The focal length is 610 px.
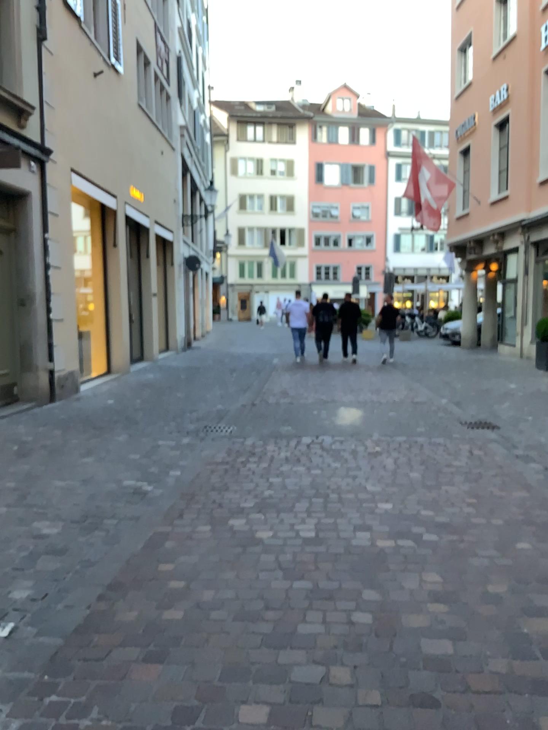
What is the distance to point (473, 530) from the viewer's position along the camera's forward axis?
3.54 meters

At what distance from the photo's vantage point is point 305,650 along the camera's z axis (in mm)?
2305

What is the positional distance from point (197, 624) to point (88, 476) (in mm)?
2542

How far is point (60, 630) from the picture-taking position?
253cm

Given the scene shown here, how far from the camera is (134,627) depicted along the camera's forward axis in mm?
2527

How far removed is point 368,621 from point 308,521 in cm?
124

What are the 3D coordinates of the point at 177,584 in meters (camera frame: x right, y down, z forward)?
(-0.46, 1.08, 2.92)

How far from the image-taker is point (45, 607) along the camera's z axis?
8.98 ft

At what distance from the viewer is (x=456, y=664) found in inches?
86.8

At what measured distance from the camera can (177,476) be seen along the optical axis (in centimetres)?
485

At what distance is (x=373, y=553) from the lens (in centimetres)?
322

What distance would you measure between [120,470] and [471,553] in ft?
9.44

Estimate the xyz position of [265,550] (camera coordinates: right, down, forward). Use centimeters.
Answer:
(-4, 104, 330)

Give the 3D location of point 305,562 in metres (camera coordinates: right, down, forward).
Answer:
(0.17, 1.04, 3.12)

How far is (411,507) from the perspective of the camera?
3947 millimetres
